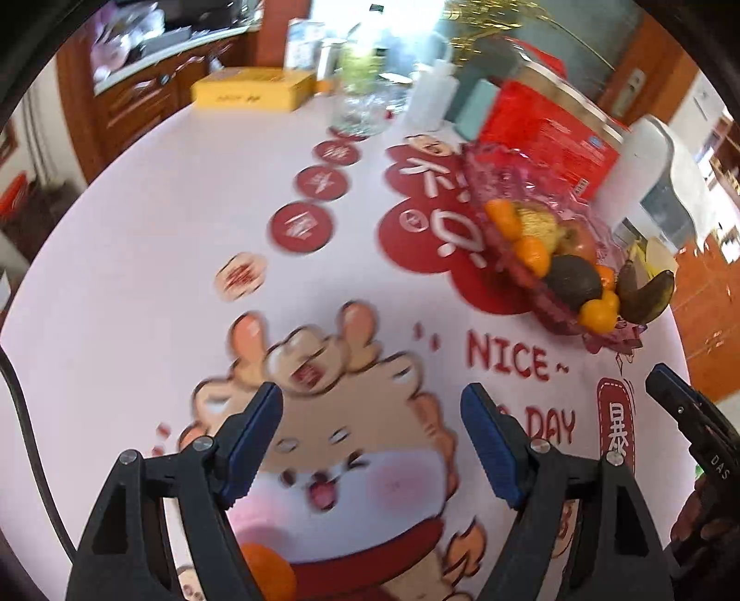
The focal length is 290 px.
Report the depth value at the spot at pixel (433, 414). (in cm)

17.7 cm.

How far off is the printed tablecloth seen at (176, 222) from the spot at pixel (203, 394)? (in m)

My estimate is 0.155 m.

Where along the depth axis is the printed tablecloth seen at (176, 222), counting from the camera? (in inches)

Close to 7.9 in.

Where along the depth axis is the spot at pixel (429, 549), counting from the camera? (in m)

Around 0.131 m.

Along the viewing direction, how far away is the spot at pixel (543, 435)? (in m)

It's about 0.185 m away.

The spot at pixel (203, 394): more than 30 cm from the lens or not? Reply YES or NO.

NO

